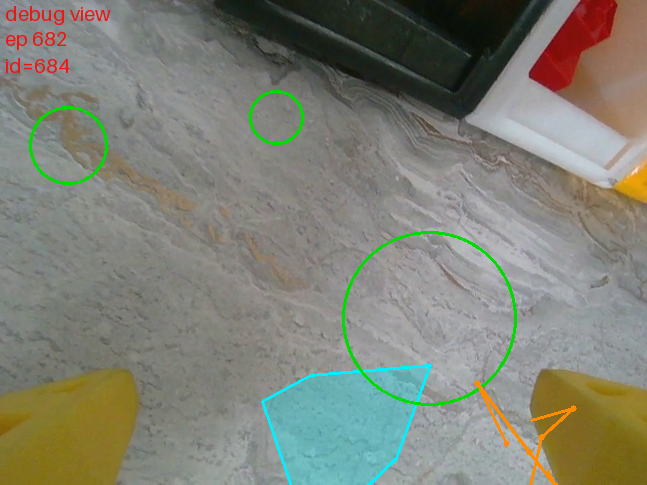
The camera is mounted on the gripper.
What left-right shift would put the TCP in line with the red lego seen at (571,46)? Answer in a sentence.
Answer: I need to move sideways to line up with the red lego seen at (571,46), and the move is 12.9 centimetres right.
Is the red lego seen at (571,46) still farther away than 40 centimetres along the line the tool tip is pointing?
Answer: no
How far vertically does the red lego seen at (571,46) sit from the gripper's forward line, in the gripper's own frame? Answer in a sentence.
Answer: In the wrist camera image, the vertical offset of the red lego seen at (571,46) from the gripper's pointing line is 7.7 centimetres up.
